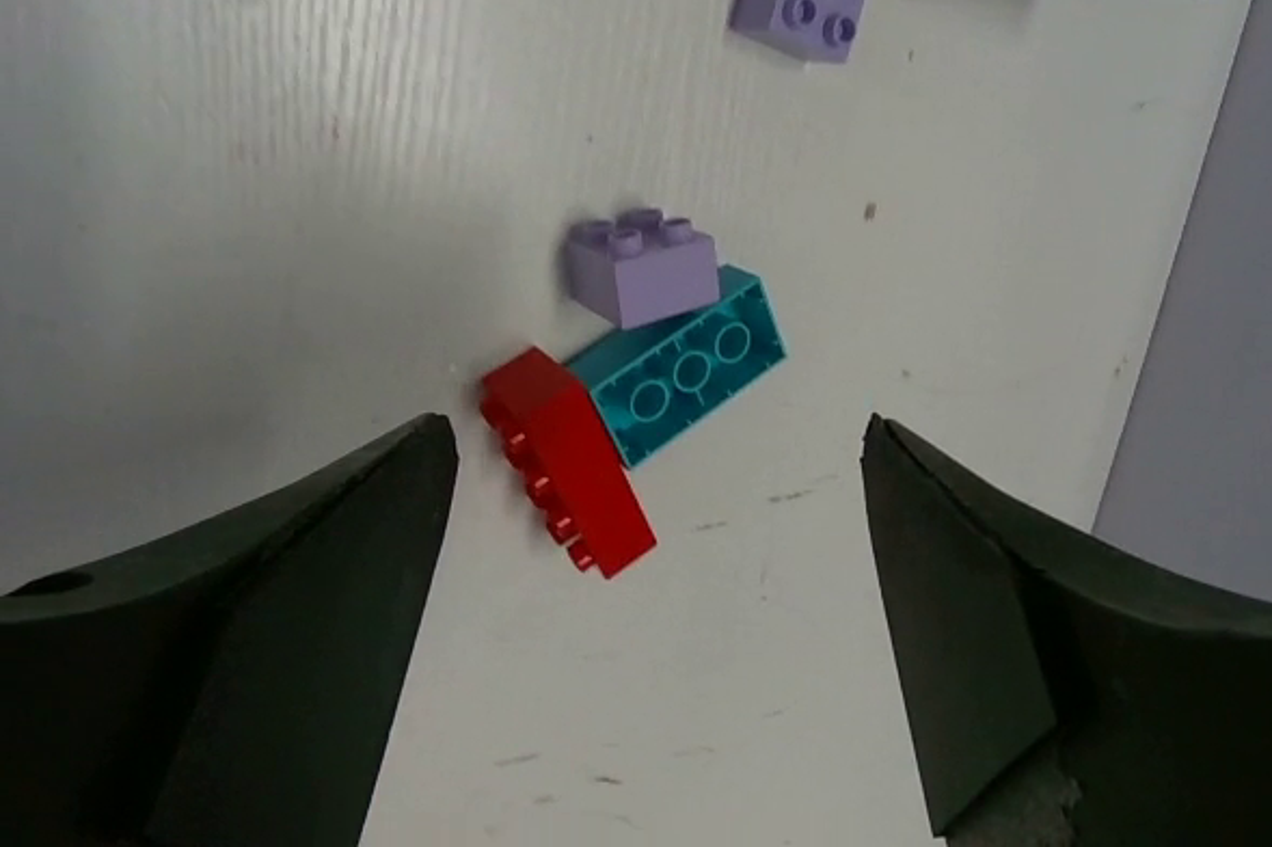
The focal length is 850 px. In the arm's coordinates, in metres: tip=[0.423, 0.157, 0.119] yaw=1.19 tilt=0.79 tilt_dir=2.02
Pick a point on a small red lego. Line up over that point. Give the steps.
Small red lego: at (540, 409)
Where the gripper would land: (453, 293)
Error right in the picture ≈ 0.011 m
Error up in the picture ≈ -0.026 m
Picture right, in the arm's axes = (cos(yaw), sin(yaw)) = (cos(1.19), sin(1.19)) = (0.372, 0.928)
Picture up, in the arm's axes = (-sin(yaw), cos(yaw)) = (-0.928, 0.372)
Move = error right * picture right + error up * picture up = 0.011 * (0.372, 0.928) + (-0.026) * (-0.928, 0.372) = (0.028, 0.001) m
New position = tip + move = (0.423, 0.157) + (0.028, 0.001) = (0.451, 0.158) m
Length of the move = sqrt(0.028^2 + 0.001^2) = 0.028 m
Lined up before the move (within 0.02 m)? 0.028 >= 0.02, so no
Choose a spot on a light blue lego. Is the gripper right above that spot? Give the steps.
Light blue lego: at (659, 377)
Where the gripper would land: (453, 293)
Error right in the picture ≈ 0.055 m
Error up in the picture ≈ -0.030 m
Picture right, in the arm's axes = (cos(yaw), sin(yaw)) = (cos(1.19), sin(1.19)) = (0.372, 0.928)
Picture up, in the arm's axes = (-sin(yaw), cos(yaw)) = (-0.928, 0.372)
Move = error right * picture right + error up * picture up = 0.055 * (0.372, 0.928) + (-0.030) * (-0.928, 0.372) = (0.048, 0.040) m
New position = tip + move = (0.423, 0.157) + (0.048, 0.040) = (0.471, 0.197) m
Length of the move = sqrt(0.048^2 + 0.040^2) = 0.062 m
Lined up (within 0.02 m)? 0.062 >= 0.02, so no
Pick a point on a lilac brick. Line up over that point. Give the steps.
Lilac brick: at (640, 269)
Where the gripper would land: (453, 293)
Error right in the picture ≈ 0.041 m
Error up in the picture ≈ 0.009 m
Picture right, in the arm's axes = (cos(yaw), sin(yaw)) = (cos(1.19), sin(1.19)) = (0.372, 0.928)
Picture up, in the arm's axes = (-sin(yaw), cos(yaw)) = (-0.928, 0.372)
Move = error right * picture right + error up * picture up = 0.041 * (0.372, 0.928) + 0.009 * (-0.928, 0.372) = (0.007, 0.041) m
New position = tip + move = (0.423, 0.157) + (0.007, 0.041) = (0.430, 0.198) m
Length of the move = sqrt(0.007^2 + 0.041^2) = 0.042 m
Lined up before the move (within 0.02 m)? 0.042 >= 0.02, so no
